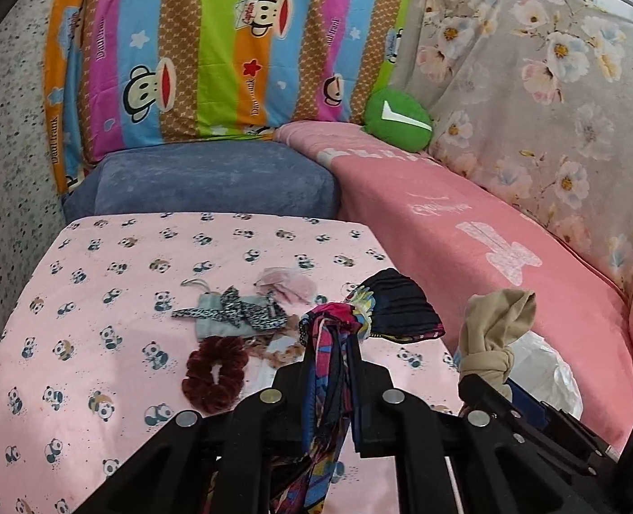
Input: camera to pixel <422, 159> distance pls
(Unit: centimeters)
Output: ~110.5 cm
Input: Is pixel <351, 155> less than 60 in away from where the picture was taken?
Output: yes
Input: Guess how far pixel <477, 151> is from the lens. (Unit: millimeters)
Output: ~1026 mm
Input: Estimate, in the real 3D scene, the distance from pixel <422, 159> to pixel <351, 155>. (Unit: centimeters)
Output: ~42.7 cm
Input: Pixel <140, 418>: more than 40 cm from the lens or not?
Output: no
